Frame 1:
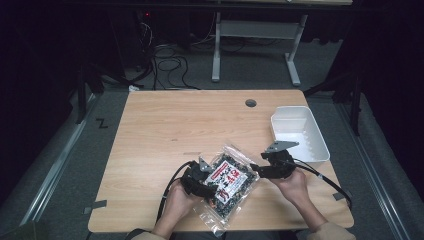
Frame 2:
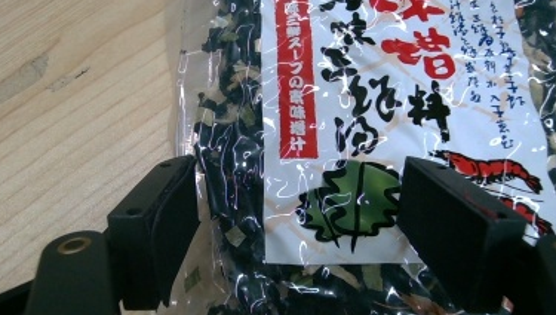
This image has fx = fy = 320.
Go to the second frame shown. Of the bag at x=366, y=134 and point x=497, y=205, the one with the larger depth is the bag at x=366, y=134.
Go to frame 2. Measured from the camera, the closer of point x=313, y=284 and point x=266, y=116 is point x=313, y=284.
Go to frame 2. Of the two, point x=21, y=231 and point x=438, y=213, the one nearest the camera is point x=438, y=213.
